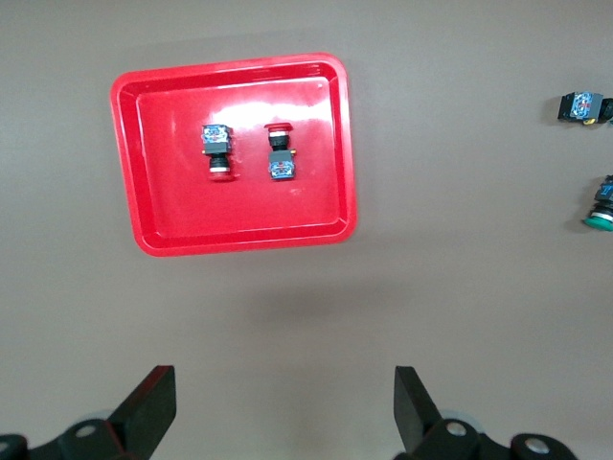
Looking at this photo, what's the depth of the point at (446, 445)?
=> 0.097 metres.
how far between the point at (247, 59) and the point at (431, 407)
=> 0.502 metres.
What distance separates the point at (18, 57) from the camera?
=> 0.535 metres.
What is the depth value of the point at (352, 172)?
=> 0.529 metres.
